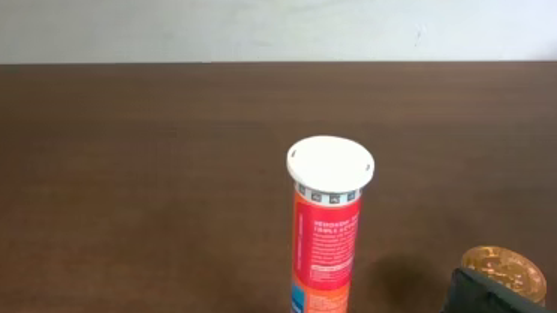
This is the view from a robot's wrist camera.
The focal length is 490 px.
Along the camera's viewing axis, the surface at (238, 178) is 41.9 cm out.
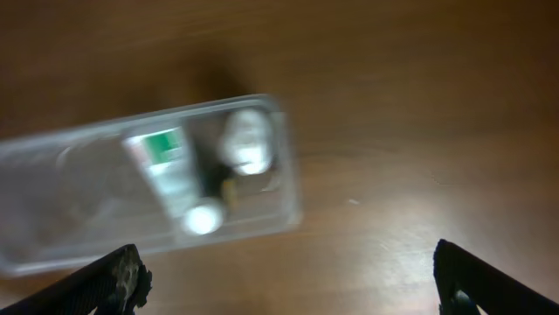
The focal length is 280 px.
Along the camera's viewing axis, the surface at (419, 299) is 39.7 cm out.
